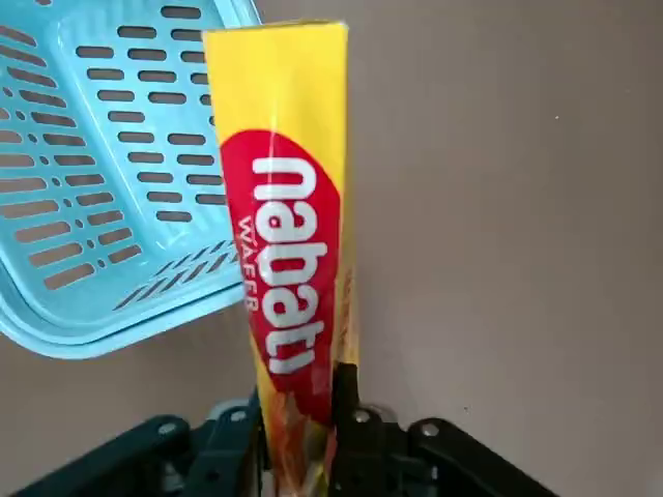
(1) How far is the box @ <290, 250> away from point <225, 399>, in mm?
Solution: ~433 mm.
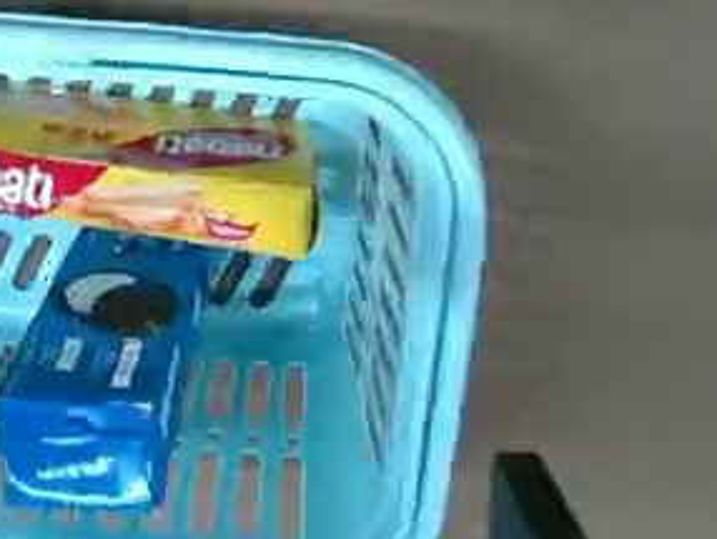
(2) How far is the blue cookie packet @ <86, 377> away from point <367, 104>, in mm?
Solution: ~153 mm.
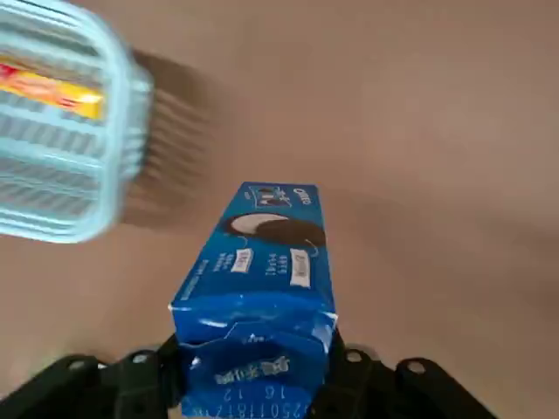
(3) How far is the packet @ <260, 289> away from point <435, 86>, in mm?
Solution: ~506 mm.
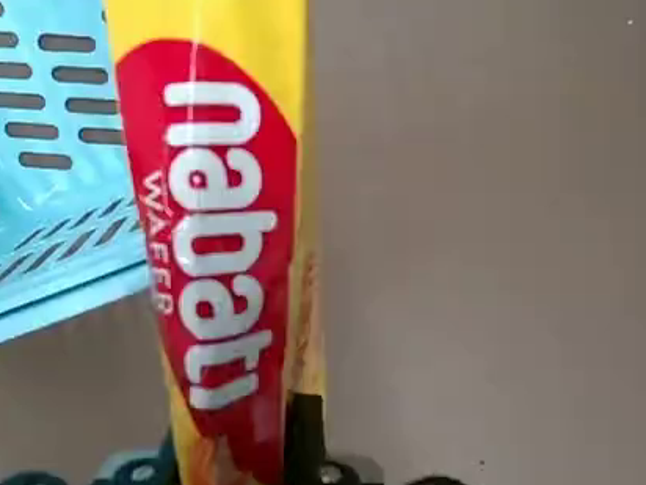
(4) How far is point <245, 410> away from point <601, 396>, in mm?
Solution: ~446 mm.
